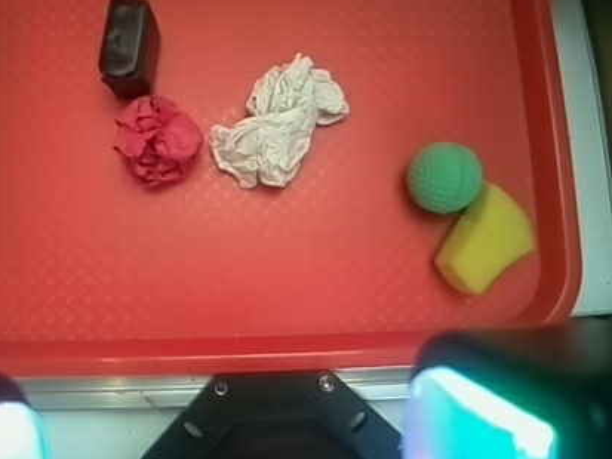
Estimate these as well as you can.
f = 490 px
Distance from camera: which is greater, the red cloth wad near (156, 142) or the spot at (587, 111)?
The spot at (587, 111).
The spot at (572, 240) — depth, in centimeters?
31.2 centimeters.
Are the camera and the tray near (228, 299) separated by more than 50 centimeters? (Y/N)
N.
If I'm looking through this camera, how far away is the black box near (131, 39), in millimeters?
263 millimeters.
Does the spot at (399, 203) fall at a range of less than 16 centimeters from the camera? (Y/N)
N.
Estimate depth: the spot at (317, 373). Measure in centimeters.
27.4 centimeters.
